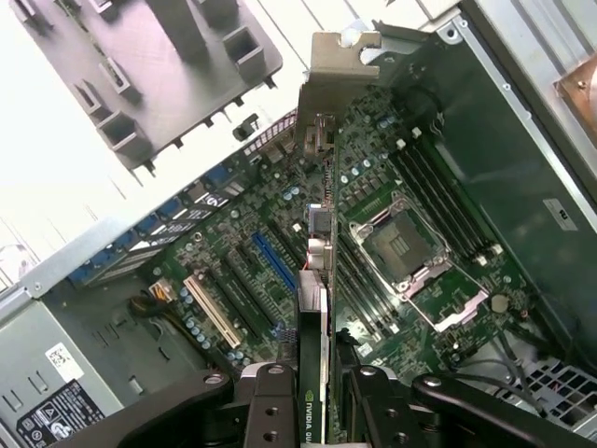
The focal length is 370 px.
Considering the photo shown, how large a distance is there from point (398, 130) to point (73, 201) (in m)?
0.358

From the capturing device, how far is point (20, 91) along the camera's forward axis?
39.0 cm

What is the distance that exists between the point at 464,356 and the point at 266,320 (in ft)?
0.711

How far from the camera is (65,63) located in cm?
38.3

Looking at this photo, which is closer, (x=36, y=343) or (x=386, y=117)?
(x=36, y=343)

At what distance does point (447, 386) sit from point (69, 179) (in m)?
0.424

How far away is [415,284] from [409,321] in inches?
1.66

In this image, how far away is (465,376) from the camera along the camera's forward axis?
0.372 metres

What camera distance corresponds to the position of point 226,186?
0.286 meters

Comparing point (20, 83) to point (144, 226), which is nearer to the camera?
point (144, 226)

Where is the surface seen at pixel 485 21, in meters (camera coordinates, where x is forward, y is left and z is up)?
(0.236, -0.122, 0.135)

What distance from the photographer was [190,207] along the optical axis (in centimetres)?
27.7

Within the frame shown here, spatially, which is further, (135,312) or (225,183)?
(135,312)

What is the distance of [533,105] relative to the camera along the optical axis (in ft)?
0.786

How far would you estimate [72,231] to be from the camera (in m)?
0.395

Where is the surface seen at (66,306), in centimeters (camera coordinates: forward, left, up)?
(25.1, 15.9, -5.4)

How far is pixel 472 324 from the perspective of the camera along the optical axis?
0.394 m

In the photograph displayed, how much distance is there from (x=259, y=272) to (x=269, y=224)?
5.1 cm

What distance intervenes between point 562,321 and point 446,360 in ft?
0.423

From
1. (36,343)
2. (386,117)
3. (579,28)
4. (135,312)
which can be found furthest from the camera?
(579,28)

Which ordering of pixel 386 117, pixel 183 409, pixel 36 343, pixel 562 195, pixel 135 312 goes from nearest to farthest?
pixel 183 409, pixel 36 343, pixel 562 195, pixel 135 312, pixel 386 117

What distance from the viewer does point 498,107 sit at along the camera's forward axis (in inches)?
10.03

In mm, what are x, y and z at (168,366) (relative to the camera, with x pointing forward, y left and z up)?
(320, 113, -121)
